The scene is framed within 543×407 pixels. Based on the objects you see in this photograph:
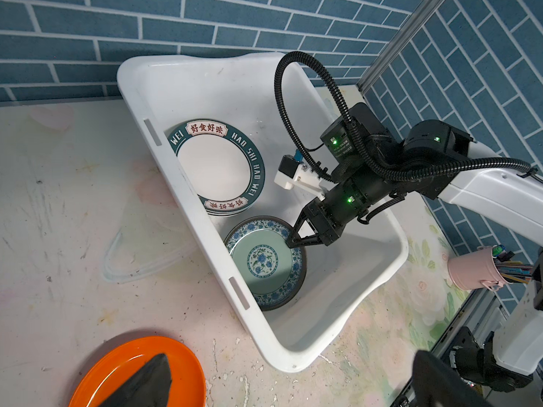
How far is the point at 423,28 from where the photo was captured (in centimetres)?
70.6

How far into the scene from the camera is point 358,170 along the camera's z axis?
1.094 ft

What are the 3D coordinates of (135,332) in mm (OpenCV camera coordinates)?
(-186, 168, 349)

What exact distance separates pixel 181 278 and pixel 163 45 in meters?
0.375

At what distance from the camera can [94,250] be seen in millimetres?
372

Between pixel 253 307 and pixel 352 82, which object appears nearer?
pixel 253 307

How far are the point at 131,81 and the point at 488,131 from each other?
2.652 ft

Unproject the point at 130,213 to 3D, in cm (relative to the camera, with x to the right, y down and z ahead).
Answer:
(-22.1, 1.7, 41.0)

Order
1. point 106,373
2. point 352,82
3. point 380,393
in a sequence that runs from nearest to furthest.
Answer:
point 106,373
point 380,393
point 352,82

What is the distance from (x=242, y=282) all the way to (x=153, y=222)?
0.701ft

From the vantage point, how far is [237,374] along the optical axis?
1.218 ft

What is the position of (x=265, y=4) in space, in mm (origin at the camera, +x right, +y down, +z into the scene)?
(-10, -339, 480)

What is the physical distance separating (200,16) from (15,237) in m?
0.410

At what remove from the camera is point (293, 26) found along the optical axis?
21.58 inches

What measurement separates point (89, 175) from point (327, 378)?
0.504m

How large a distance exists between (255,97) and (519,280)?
0.720 metres

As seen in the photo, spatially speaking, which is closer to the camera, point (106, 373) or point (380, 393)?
point (106, 373)

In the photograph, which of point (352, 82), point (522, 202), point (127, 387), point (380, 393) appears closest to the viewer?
point (127, 387)

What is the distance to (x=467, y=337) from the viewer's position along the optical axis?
57.3 centimetres

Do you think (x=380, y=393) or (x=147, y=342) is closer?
(x=147, y=342)

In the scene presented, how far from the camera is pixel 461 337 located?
0.568m

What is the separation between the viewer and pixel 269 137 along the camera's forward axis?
0.579 meters

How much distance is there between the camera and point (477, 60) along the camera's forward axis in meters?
0.621
